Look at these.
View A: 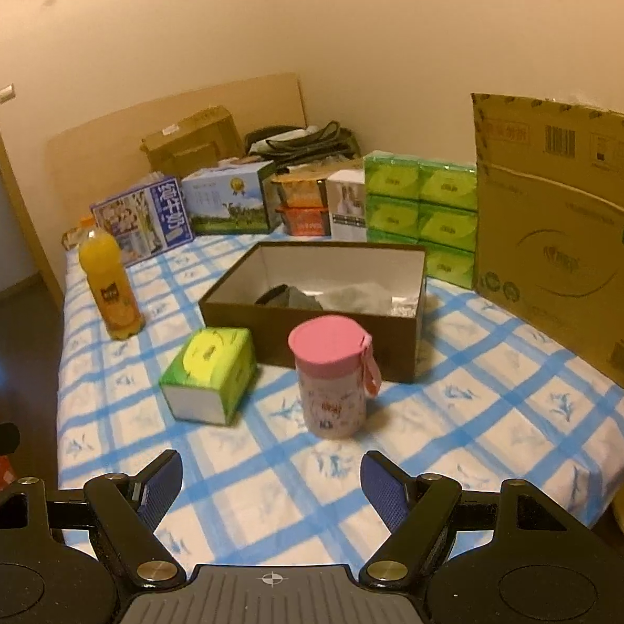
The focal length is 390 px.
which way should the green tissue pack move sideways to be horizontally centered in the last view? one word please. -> right
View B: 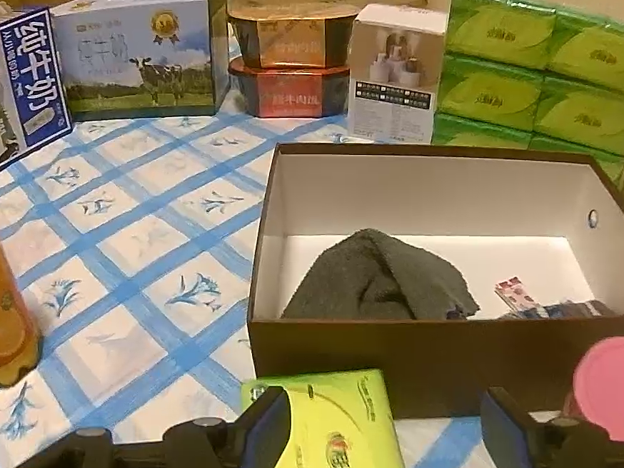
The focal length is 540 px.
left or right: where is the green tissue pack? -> right
